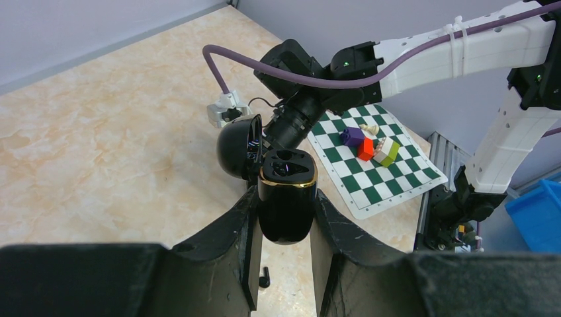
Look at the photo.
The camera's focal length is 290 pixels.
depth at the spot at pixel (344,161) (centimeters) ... 62.5
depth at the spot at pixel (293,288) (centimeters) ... 42.3
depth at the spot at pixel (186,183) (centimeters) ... 45.4
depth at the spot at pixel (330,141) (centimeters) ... 64.4
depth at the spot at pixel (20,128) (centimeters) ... 40.4
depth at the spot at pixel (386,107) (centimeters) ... 87.1
